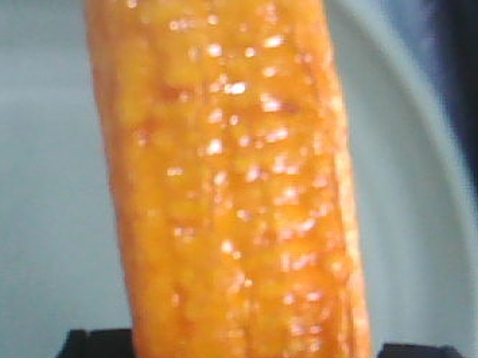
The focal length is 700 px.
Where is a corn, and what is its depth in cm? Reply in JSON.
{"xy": [218, 89], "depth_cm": 8.2}
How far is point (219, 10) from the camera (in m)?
0.081
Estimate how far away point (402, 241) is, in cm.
16.7
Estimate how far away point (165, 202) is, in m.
0.082
